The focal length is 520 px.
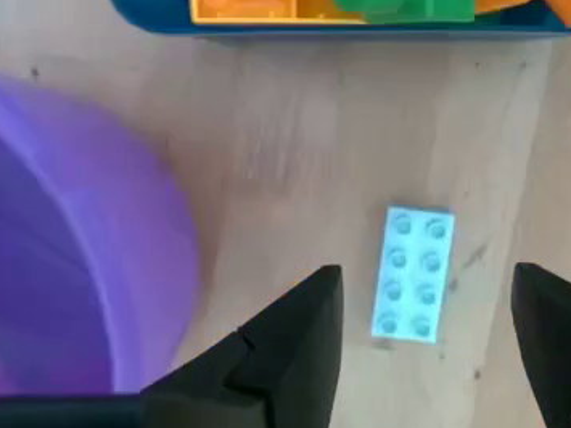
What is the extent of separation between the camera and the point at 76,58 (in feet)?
0.836

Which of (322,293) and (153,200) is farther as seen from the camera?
(153,200)

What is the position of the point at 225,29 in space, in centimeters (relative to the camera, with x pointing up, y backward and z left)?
(6.5, -18.6, 2.0)

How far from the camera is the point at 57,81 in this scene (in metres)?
0.258

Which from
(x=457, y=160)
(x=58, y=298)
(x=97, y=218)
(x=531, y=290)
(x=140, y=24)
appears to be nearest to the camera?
(x=531, y=290)

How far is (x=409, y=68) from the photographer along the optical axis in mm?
233

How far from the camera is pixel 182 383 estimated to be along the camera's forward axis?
0.064 metres

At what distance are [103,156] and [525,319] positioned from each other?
12.9cm

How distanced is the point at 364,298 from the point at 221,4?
6.08 inches

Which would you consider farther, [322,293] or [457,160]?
[457,160]

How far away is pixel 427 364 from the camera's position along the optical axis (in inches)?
10.32

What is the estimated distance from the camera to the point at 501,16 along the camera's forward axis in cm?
18.2

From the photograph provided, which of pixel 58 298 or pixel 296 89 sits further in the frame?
pixel 58 298

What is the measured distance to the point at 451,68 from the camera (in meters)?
0.230

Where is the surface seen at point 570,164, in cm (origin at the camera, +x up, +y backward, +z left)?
(2.3, -23.1, -13.7)

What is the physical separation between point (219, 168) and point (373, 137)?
75 mm

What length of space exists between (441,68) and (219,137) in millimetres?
109

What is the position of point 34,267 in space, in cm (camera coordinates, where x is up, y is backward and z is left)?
(-2.5, -27.4, 11.8)

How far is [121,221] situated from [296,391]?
0.302 ft

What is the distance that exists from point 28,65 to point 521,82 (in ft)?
0.752

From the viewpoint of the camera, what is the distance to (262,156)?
25.1 cm

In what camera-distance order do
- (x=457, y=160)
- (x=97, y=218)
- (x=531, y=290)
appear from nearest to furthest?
1. (x=531, y=290)
2. (x=97, y=218)
3. (x=457, y=160)

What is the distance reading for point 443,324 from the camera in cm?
25.6
